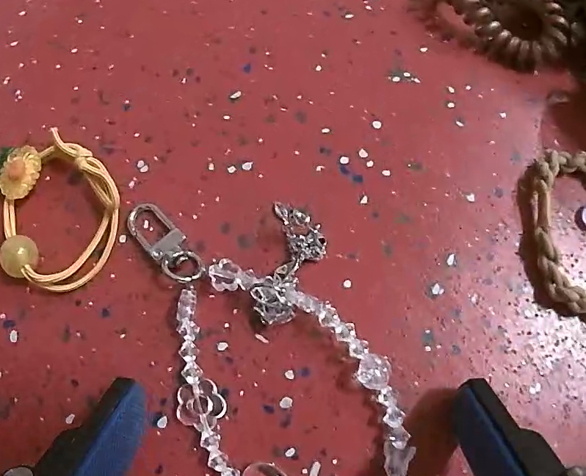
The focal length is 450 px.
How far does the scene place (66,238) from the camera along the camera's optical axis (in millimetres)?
134

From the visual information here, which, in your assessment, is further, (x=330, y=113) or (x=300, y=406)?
(x=330, y=113)

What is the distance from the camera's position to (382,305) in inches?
4.95

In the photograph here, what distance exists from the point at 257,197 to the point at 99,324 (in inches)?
2.42

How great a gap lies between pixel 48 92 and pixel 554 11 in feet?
0.677

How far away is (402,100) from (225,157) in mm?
65

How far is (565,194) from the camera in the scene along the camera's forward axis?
13.8 centimetres

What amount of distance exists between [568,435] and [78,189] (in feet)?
0.581

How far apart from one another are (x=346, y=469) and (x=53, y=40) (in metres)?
0.203

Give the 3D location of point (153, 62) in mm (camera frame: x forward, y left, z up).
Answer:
(159, 53, 68)

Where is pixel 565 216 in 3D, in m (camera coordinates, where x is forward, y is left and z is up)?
(0.135, -0.094, 0.009)

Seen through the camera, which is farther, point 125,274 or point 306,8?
point 306,8

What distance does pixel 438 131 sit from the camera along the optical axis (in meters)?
0.147

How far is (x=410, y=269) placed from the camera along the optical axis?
129mm

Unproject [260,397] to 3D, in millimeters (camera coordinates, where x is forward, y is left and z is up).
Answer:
(117, 9, -43)

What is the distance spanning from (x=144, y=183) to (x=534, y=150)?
136 millimetres

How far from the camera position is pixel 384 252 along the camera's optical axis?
0.131 metres

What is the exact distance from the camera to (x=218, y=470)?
0.351ft

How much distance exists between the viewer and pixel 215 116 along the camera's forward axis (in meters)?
0.149

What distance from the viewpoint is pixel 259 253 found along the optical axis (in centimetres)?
13.1
